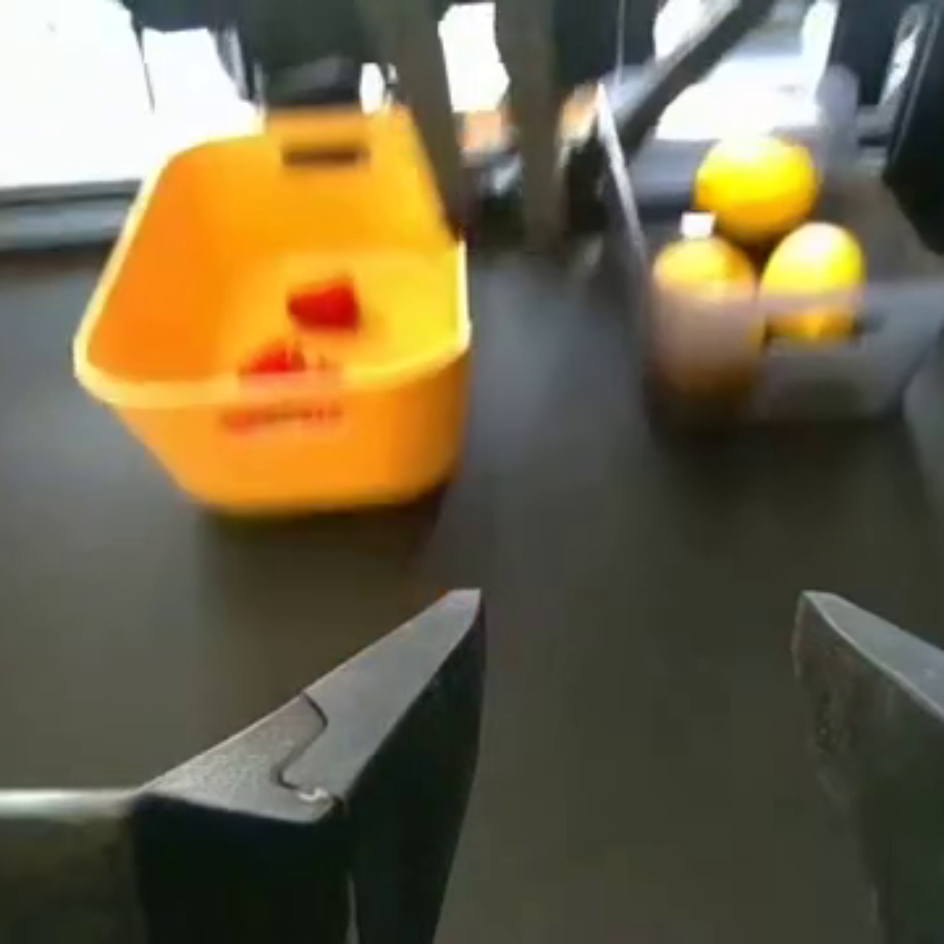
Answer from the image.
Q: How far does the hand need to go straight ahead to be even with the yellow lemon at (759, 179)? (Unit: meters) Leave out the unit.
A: 0.37
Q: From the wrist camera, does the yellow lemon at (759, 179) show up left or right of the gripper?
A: right
